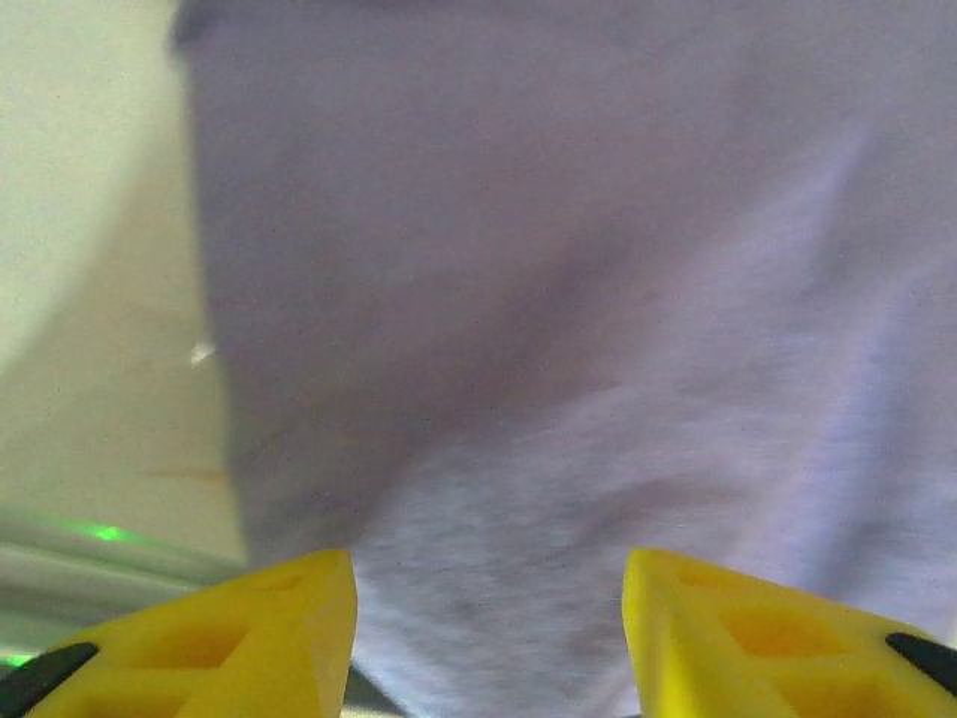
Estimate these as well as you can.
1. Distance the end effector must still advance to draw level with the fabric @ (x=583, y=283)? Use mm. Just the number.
36
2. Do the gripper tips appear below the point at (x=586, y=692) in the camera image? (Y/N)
N
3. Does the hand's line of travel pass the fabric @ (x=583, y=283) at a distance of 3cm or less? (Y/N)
N
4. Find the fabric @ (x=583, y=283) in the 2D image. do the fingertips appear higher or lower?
lower
